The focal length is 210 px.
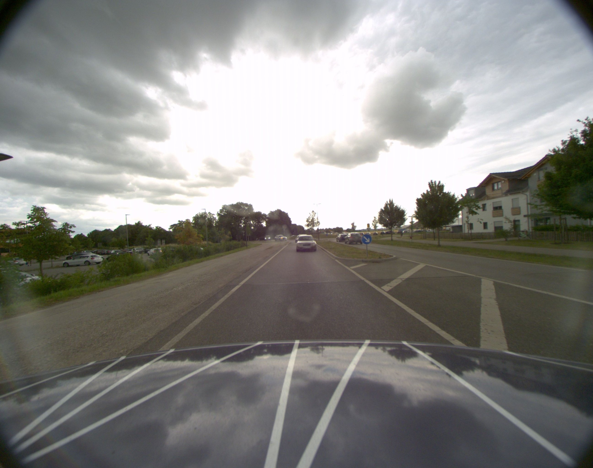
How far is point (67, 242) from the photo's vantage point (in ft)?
35.0

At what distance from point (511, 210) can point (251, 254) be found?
35.0m

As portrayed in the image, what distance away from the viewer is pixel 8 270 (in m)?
7.61

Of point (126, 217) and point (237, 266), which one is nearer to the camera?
point (237, 266)

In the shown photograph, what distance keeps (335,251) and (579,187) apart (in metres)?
13.0

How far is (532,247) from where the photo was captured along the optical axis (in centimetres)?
1737

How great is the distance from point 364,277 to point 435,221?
18.1 m

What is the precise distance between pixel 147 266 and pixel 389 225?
31953 millimetres

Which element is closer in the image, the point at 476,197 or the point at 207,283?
the point at 207,283

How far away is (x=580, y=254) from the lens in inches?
523

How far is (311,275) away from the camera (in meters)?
8.10

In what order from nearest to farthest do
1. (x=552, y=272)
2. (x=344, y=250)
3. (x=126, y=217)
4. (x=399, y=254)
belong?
1. (x=552, y=272)
2. (x=399, y=254)
3. (x=344, y=250)
4. (x=126, y=217)

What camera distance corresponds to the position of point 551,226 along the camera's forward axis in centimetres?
2068

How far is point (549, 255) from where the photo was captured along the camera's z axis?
45.1ft

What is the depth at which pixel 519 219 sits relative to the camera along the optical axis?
2727cm

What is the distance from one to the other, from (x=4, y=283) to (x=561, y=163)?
2362 cm

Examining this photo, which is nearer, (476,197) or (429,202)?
(429,202)

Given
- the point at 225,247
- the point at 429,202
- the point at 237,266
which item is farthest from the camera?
the point at 225,247

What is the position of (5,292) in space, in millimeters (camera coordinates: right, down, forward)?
(-10464, 2001, 7448)

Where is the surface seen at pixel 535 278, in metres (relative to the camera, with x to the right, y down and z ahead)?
(7.56, 1.34, 6.63)

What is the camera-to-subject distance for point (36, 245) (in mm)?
9805

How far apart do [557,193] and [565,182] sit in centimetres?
91

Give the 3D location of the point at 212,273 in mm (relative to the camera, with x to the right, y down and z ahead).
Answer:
(-4343, 1882, 10600)
